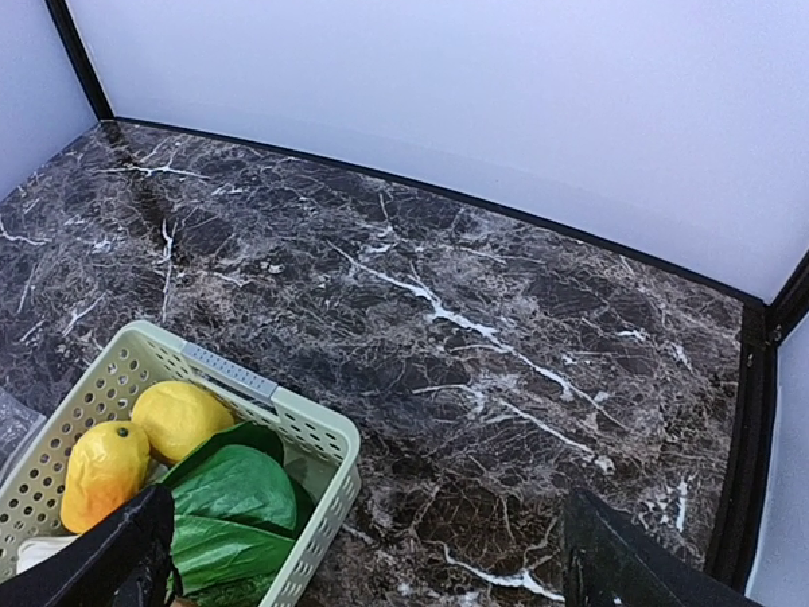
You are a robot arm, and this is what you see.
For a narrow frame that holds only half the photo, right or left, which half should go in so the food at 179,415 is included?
left
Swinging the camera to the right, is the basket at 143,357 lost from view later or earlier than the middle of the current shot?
earlier
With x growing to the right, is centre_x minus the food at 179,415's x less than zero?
no
